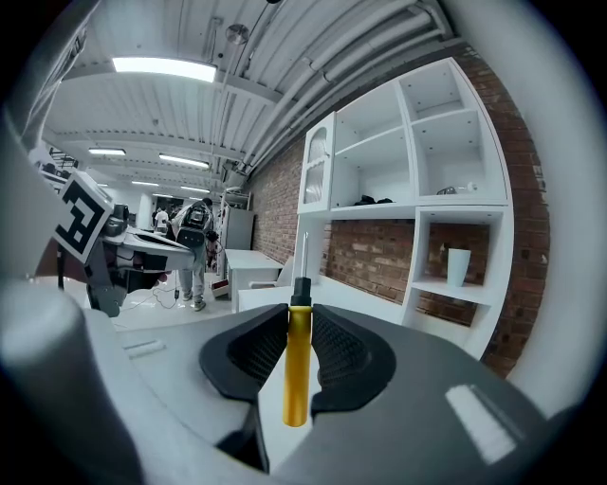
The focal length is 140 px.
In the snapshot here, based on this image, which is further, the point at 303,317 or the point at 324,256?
the point at 324,256

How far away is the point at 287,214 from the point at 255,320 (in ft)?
5.643

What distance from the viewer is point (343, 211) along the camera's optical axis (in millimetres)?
677

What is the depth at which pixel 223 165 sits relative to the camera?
3209 mm

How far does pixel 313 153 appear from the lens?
0.867 meters

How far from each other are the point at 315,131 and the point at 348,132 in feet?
0.758

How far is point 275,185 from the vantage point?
215.5cm

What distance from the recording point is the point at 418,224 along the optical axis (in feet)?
1.255

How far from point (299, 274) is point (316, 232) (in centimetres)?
32.9

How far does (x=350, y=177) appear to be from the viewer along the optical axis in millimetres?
793

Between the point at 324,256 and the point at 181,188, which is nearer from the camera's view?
the point at 324,256

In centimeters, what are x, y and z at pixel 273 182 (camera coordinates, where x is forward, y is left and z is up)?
(224.3, 49.9, 93.7)

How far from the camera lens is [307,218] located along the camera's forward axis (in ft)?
3.288

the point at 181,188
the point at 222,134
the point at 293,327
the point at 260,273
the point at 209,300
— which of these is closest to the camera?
the point at 293,327

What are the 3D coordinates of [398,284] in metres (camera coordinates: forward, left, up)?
(0.682, -0.519, -0.250)

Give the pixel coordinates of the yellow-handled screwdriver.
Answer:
(298, 370)

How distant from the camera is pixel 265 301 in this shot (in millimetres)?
715

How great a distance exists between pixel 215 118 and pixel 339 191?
2.670 metres
